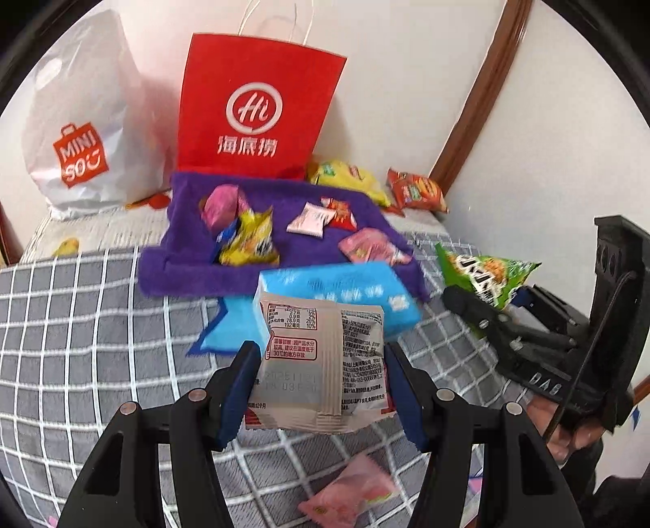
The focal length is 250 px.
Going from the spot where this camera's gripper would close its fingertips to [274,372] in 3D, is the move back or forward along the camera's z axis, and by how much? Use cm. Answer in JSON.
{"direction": "back", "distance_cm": 3.5}

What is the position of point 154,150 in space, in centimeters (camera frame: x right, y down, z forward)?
(-25.6, -20.3, 28.2)

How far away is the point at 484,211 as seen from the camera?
57.1 centimetres

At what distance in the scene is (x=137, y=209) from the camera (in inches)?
11.84

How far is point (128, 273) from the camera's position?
0.225m

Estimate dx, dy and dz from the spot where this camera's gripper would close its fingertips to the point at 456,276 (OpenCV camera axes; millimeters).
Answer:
(92, -39, 20)

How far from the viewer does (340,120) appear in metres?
0.466

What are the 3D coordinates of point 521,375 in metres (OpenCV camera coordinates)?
(0.106, 0.049, 0.093)

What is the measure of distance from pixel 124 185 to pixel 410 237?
50.7 cm

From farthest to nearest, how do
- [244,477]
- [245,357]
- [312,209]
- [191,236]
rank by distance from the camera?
1. [312,209]
2. [191,236]
3. [244,477]
4. [245,357]

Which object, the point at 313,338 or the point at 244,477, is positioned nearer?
the point at 313,338

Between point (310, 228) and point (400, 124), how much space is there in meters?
0.415

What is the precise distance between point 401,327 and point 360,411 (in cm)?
16.1

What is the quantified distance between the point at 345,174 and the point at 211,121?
283 millimetres

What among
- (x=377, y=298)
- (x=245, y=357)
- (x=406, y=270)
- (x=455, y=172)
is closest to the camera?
(x=245, y=357)

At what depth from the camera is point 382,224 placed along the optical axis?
414mm

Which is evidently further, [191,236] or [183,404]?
[191,236]

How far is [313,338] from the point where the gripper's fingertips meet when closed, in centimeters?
2.9

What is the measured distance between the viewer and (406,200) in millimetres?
558

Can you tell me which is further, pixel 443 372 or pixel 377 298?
pixel 443 372

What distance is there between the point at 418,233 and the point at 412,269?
17.7cm

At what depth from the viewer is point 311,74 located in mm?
270

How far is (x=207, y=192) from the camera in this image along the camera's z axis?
0.344m

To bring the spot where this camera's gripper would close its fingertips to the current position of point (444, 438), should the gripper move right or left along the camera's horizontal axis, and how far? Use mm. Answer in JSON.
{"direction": "right", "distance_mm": 33}

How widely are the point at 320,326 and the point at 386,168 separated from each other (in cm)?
62.8

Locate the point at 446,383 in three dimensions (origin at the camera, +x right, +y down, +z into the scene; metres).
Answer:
(0.157, 0.126, 0.265)

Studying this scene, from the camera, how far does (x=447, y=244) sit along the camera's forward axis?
502 millimetres
